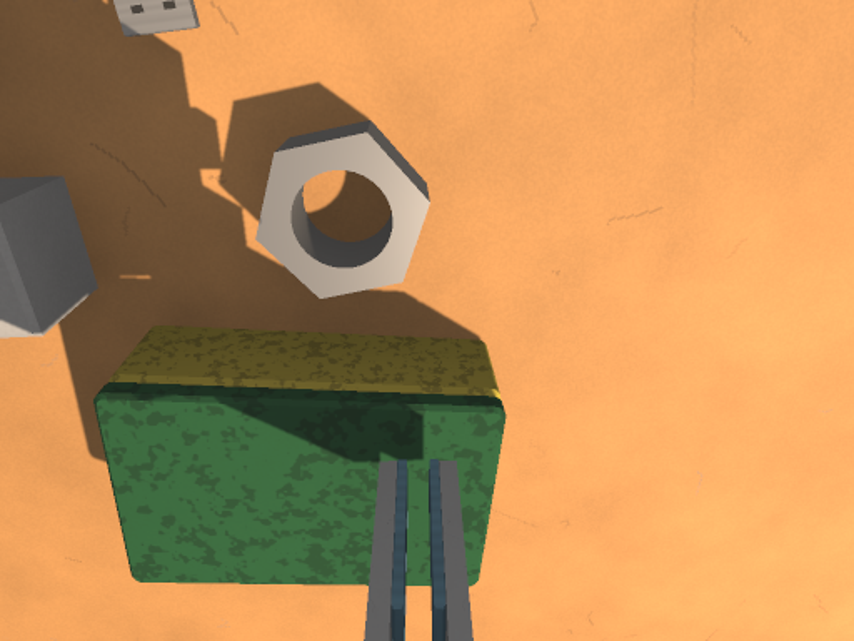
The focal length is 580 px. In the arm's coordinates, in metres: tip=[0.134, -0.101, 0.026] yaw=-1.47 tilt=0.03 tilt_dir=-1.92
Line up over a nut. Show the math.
Nut: at (322, 251)
Spot straight below the gripper: (417, 453)
Offset right in the image ≈ -0.020 m
Offset up in the image ≈ 0.039 m
Image right, in the arm's axes = (cos(yaw), sin(yaw)) = (cos(-1.47), sin(-1.47)) = (0.101, -0.995)
Image up, in the arm's axes = (-sin(yaw), cos(yaw)) = (0.995, 0.101)
Move = offset right * image right + offset up * image up = -0.020 * (0.101, -0.995) + 0.039 * (0.995, 0.101) = (0.037, 0.024) m
Target = tip + move = (0.134, -0.101) + (0.037, 0.024) = (0.171, -0.077) m
Distance to move = sqrt(0.037^2 + 0.024^2) = 0.044 m
Lined up before moving (within 0.02 m)? 0.044 >= 0.02, so no
